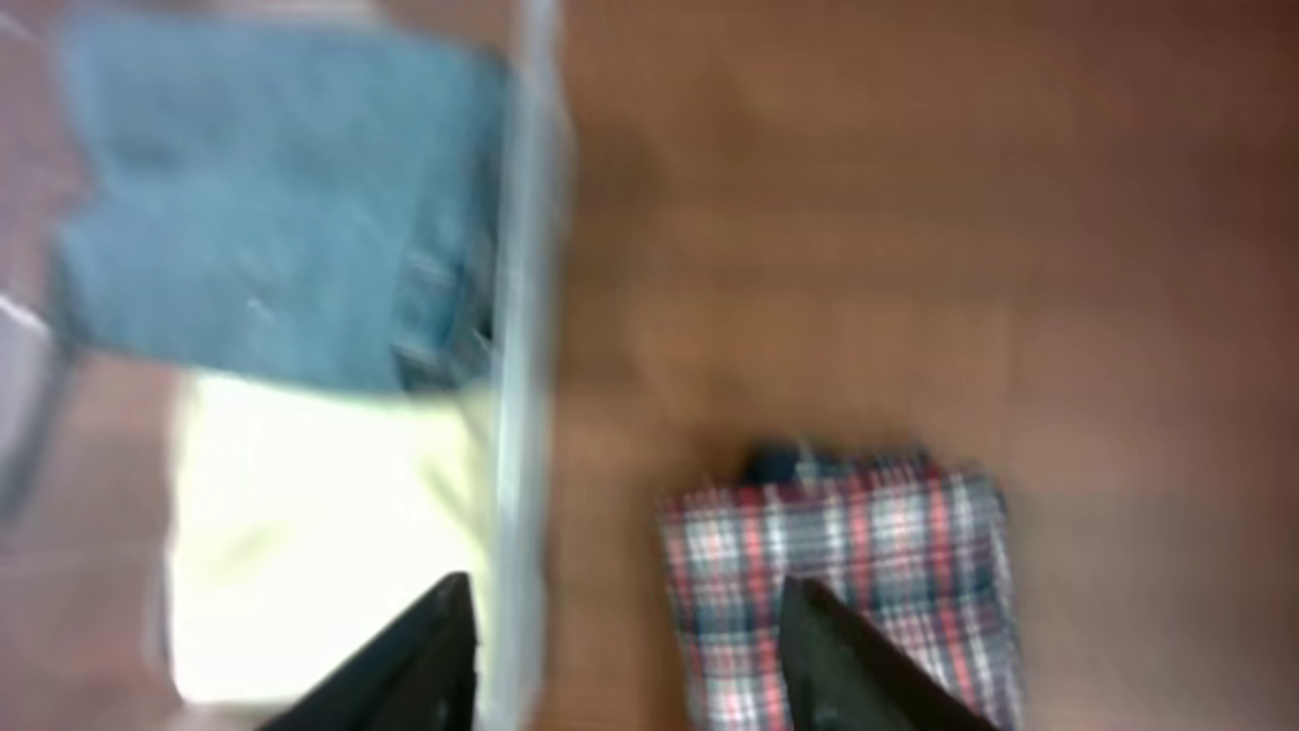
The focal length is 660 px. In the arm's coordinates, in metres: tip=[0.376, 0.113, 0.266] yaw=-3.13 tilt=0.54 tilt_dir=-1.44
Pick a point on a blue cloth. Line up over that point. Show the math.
Blue cloth: at (277, 246)
Where the gripper would land: (680, 476)
Offset right in the image ≈ -0.191 m
Offset up in the image ≈ 0.112 m
Image right, in the arm's axes = (cos(yaw), sin(yaw)) = (cos(-3.13), sin(-3.13)) = (-1.000, -0.012)
Image up, in the arm's axes = (-sin(yaw), cos(yaw)) = (0.012, -1.000)
Move = offset right · image right + offset up · image up = -0.191 · (-1.000, -0.012) + 0.112 · (0.012, -1.000) = (0.192, -0.110) m
Goal = tip + move = (0.376, 0.113) + (0.192, -0.110) = (0.568, 0.003) m
Length of the move = √(0.192² + (-0.110)²) = 0.221 m
Lined up to begin with (within 0.02 m)? 0.221 ≥ 0.02, so no
